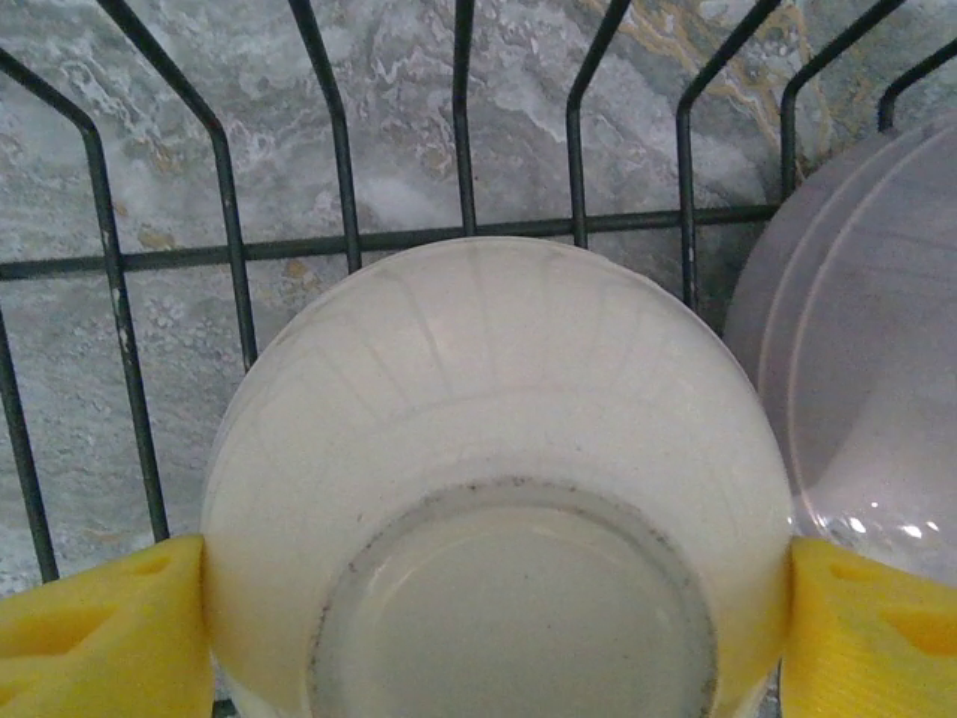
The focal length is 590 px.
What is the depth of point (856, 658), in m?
0.07
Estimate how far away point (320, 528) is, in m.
0.07
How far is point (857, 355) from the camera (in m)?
0.10
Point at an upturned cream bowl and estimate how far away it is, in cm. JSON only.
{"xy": [492, 449], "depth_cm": 7.0}
